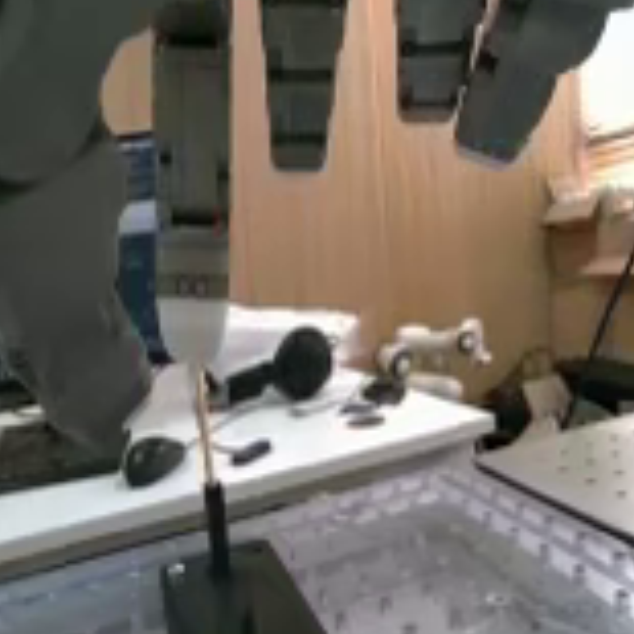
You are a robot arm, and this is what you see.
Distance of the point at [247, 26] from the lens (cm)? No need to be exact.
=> 258 centimetres
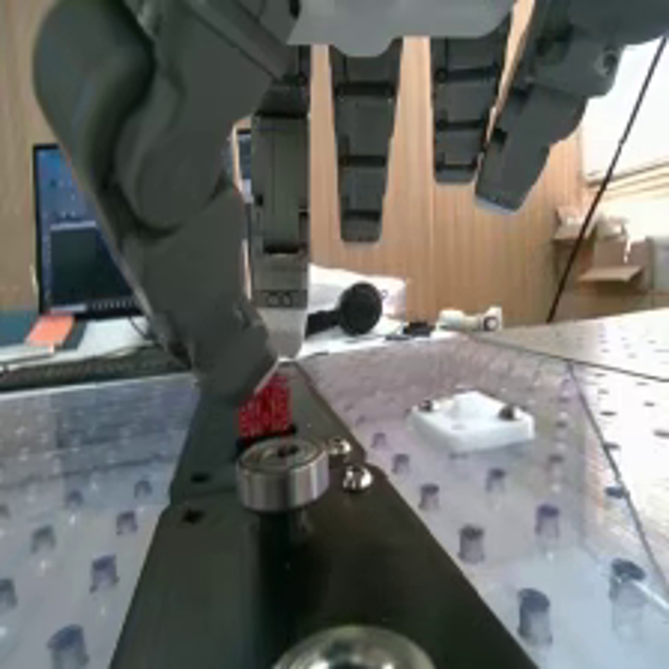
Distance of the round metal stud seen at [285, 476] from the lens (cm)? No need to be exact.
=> 10 centimetres
